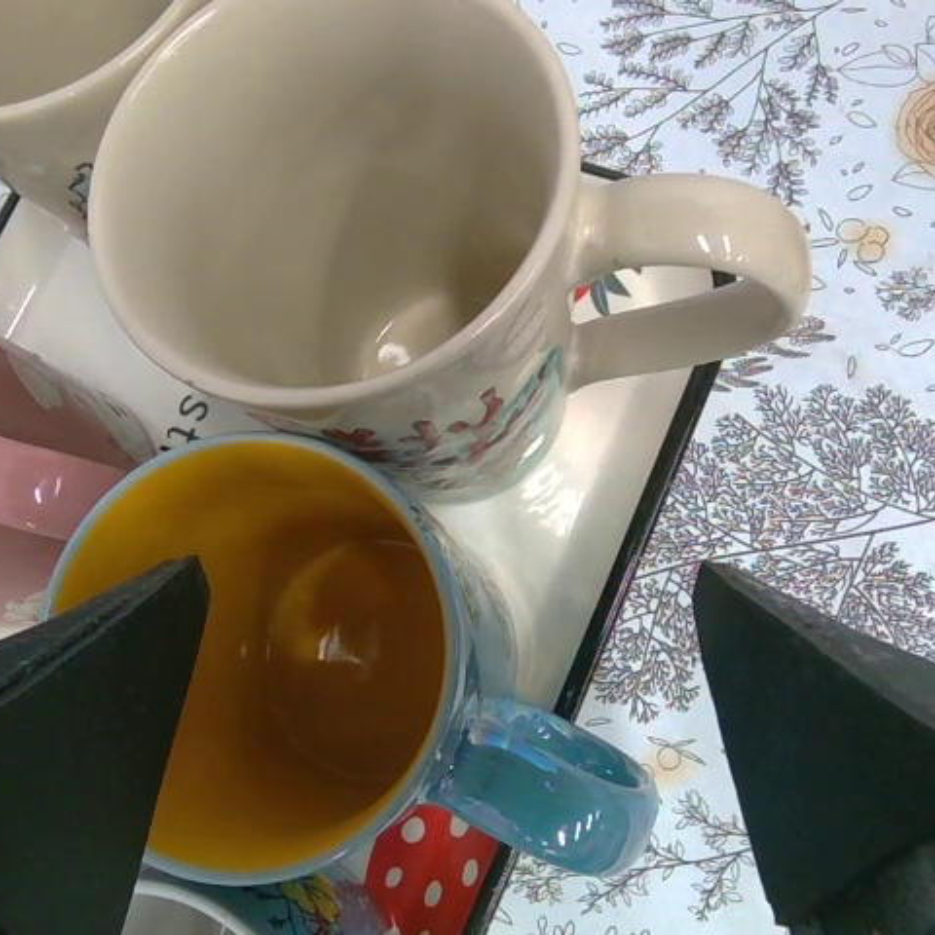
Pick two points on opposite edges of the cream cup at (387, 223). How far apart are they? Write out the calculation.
Physical size ~ 12.7 cm
Edges: (159, 51), (597, 382)
Size in pixels = sqrt((597 - 159)**2 + (382 - 51)**2) = 549 px
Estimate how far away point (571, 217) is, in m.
0.146
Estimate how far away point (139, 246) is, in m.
0.162
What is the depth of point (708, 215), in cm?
15.3
